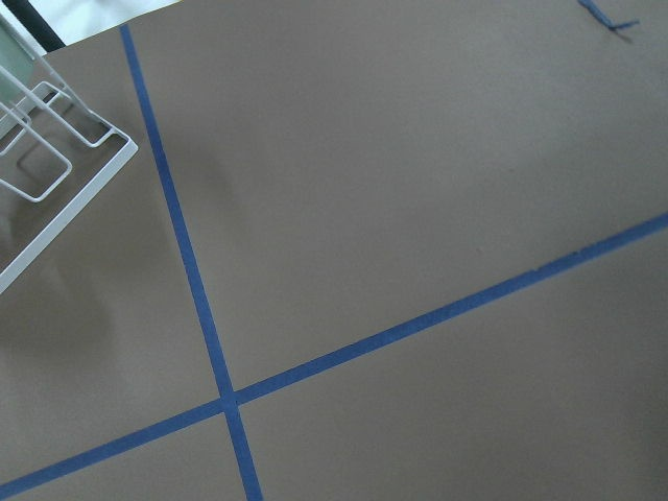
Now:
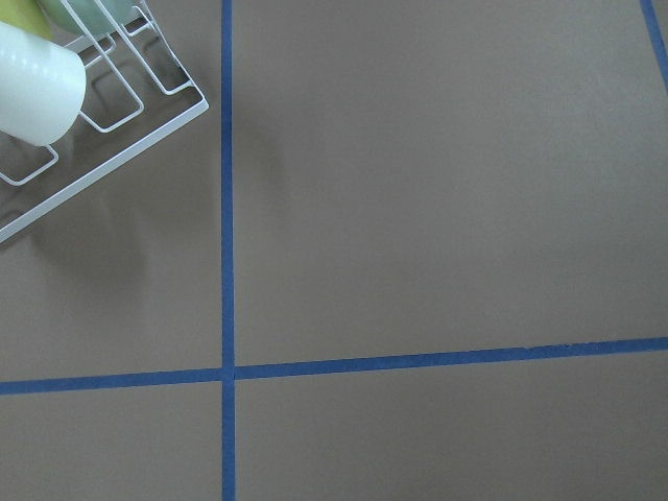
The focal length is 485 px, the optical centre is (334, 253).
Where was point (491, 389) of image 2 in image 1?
[514, 323]
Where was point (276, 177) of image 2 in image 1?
[223, 190]
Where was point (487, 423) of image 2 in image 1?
[524, 359]
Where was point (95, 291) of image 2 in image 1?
[63, 363]
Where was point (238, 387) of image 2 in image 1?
[244, 413]
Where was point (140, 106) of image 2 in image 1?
[68, 166]
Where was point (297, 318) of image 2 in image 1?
[287, 319]
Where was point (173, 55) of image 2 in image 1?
[90, 111]
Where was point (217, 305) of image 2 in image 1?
[198, 334]
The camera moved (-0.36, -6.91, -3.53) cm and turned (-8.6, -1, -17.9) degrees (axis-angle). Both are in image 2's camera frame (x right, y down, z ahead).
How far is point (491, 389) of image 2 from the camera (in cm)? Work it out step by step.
Same point in image 1: (514, 323)
Lens distortion: small
Without the rotation = (514, 323) rotated by (8.6, 1, 17.9) degrees = (501, 304)
Shift in y = 304 - 389 = -85 px
Pixels from centre = 304 - 253 = 51 px
Depth = (focal length * move down - pixels from centre * move ahead) / shift = (485 * (-6.91) - 51 * (-3.53)) / (-85) = (-3351.35 - (-180.03)) / (-85) = -3171.32 / (-85) = 37.3 cm
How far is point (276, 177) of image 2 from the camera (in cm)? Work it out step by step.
Same point in image 1: (223, 190)
Lens distortion: small
Without the rotation = (223, 190) rotated by (8.6, 1, 17.9) degrees = (265, 84)
Shift in y = 84 - 177 = -93 px
Pixels from centre = 84 - 253 = -169 px
Depth = (focal length * move down - pixels from centre * move ahead) / shift = (485 * (-6.91) - (-169) * (-3.53)) / (-93) = (-3351.35 - 596.57) / (-93) = -3947.92 / (-93) = 42.5 cm
